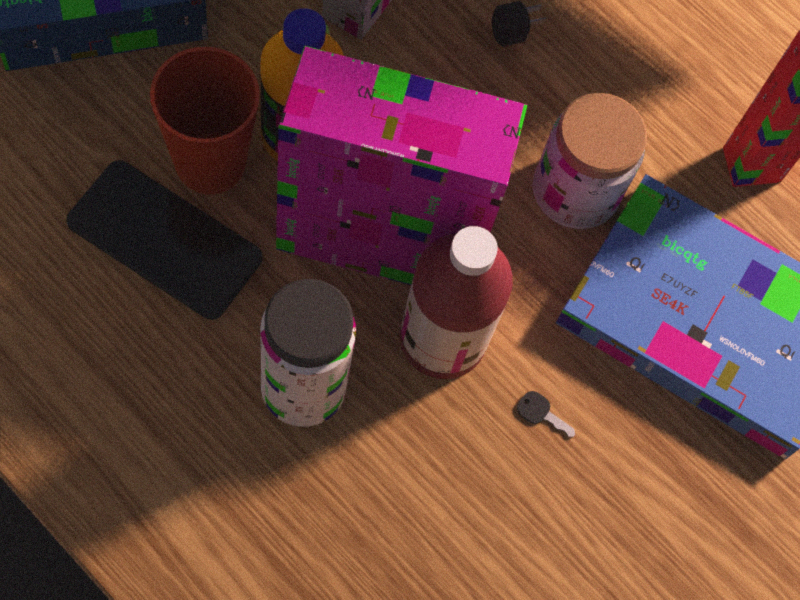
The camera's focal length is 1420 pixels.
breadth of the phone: 7.1 cm
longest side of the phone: 14.4 cm
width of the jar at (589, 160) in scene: 7.0 cm
